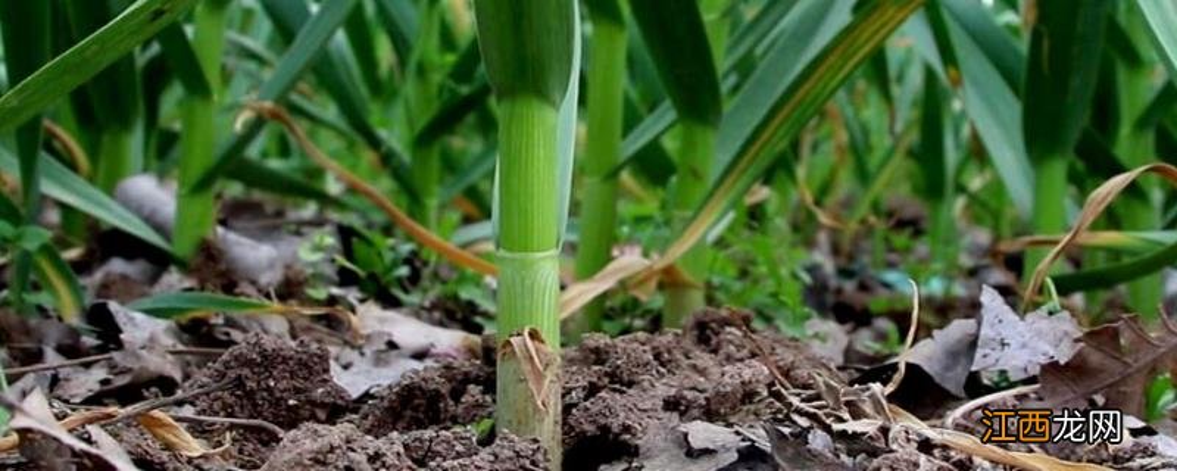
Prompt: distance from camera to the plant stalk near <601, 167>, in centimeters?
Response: 79.6 centimeters, roughly.

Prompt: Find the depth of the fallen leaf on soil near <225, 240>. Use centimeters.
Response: Around 86.6 centimeters.

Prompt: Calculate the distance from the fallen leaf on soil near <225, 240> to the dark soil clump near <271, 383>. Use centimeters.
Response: Straight line: 22.9 centimeters.

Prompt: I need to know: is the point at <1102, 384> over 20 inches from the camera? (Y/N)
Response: Y.

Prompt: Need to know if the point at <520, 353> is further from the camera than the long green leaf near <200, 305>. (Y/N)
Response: N.

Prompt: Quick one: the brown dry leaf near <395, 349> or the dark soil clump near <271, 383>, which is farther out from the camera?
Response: It's the brown dry leaf.

